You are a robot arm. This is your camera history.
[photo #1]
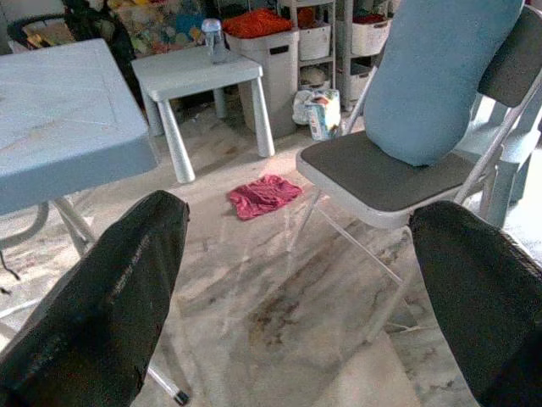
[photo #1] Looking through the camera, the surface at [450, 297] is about 8.4 cm away.
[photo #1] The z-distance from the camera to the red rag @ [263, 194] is 142.7 cm.
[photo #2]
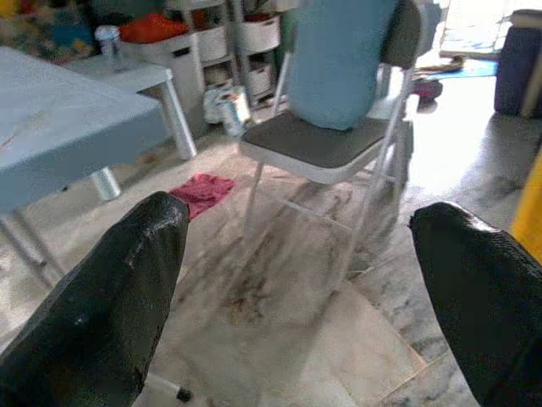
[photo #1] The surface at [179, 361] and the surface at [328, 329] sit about 40.2 cm from each other.
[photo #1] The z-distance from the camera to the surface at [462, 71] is 70.6 cm.
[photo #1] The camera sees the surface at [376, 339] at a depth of 89.9 cm.
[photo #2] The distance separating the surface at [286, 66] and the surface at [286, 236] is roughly 55.4 cm.
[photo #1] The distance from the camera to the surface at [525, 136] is 113.2 cm.
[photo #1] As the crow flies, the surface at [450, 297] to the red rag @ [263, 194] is 134.6 cm.
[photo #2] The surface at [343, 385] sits 81.0 cm from the camera.
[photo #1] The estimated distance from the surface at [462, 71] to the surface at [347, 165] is 30.9 cm.
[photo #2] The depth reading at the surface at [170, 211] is 8.8 cm.
